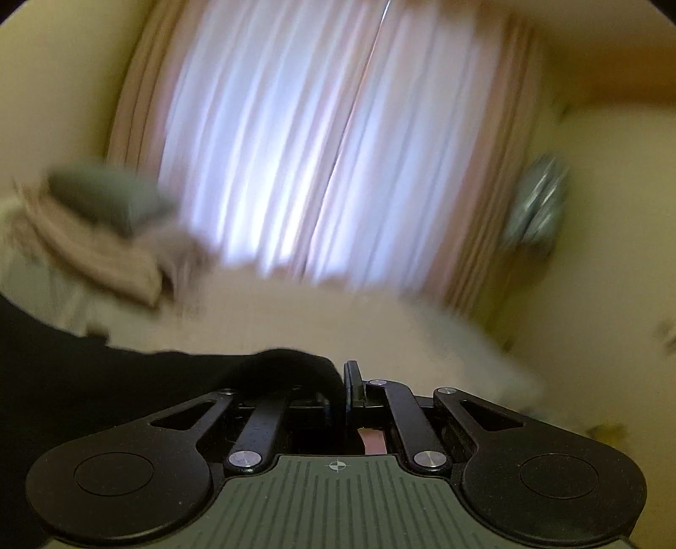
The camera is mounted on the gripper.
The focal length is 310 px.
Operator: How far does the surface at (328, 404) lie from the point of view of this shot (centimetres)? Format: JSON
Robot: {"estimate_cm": 9.5}
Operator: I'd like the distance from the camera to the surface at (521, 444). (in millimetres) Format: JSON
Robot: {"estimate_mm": 55}
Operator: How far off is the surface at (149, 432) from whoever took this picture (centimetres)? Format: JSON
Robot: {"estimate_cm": 5.9}
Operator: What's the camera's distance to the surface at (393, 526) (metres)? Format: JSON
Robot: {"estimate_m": 0.039}
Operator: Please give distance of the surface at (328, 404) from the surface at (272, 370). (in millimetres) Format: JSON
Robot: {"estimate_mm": 21}
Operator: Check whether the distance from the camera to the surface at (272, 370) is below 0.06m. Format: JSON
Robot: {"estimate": false}
